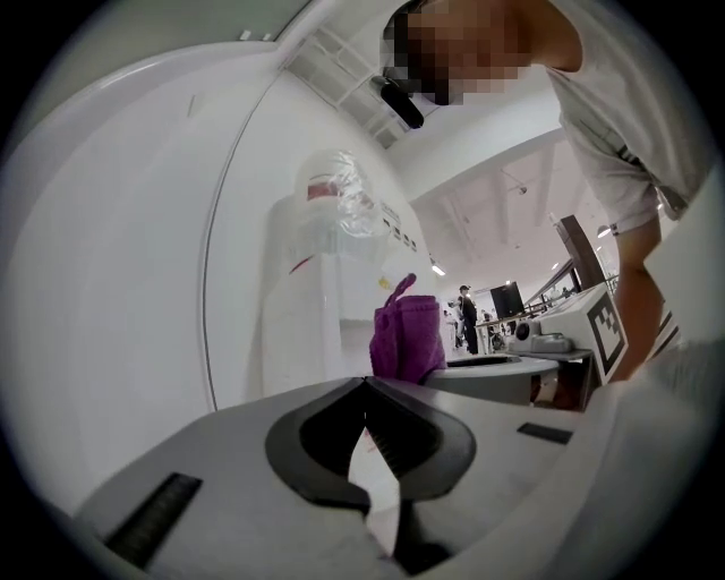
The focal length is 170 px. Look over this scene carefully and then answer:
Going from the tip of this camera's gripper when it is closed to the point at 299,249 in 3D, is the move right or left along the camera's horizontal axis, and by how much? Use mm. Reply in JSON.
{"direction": "left", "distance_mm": 162}

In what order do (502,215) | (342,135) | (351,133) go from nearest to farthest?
(342,135)
(351,133)
(502,215)

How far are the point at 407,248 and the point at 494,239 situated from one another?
547.6 centimetres

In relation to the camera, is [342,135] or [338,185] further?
[342,135]

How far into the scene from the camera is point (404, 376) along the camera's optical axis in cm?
10.6

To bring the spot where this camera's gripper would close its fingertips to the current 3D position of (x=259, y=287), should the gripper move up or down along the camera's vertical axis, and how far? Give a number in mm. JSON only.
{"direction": "up", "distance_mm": 58}

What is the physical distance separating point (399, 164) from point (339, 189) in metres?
2.242

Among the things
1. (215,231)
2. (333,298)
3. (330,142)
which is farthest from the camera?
(330,142)

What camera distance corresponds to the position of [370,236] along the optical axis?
0.399 metres

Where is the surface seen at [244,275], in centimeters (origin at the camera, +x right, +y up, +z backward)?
(-31.0, 3.4, -38.8)

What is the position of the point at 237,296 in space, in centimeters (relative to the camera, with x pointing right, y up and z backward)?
(-31.1, -1.8, -36.3)

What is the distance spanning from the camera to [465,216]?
12.549 ft

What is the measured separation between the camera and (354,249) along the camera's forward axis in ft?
1.257

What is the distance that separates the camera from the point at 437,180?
1.614 metres

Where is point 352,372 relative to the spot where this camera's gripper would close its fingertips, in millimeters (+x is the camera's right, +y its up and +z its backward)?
(-26, -79, -145)

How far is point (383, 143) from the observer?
83.82 inches

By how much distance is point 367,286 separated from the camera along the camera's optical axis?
0.285 metres

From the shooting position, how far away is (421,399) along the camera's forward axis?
2.68 inches

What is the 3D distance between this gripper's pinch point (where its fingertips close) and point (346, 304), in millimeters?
138

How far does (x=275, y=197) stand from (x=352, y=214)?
33.7 cm

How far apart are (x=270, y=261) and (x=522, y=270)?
736.5cm

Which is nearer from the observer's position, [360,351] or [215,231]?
[360,351]

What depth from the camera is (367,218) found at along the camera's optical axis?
0.418 meters

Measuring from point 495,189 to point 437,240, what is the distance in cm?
221.2

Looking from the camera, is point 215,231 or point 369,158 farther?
point 369,158

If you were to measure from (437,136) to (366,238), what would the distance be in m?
2.400

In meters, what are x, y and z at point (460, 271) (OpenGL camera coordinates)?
(4.059, 0.748, -6.608)
